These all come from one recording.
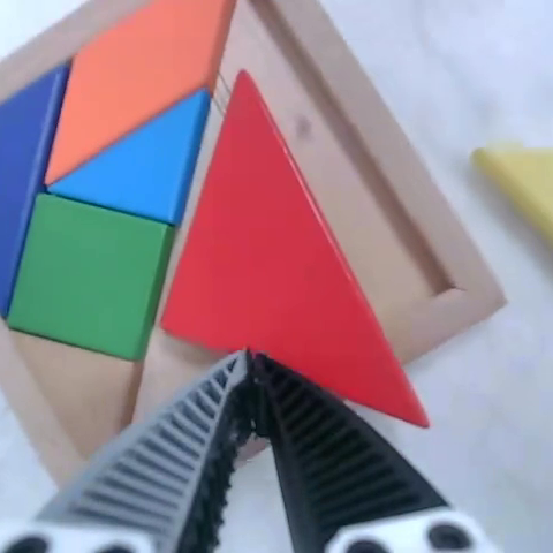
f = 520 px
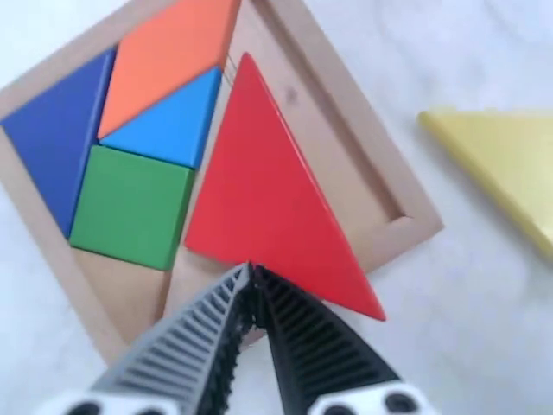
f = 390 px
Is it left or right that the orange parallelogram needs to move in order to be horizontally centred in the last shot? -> Right.
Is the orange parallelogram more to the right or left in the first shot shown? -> Left.
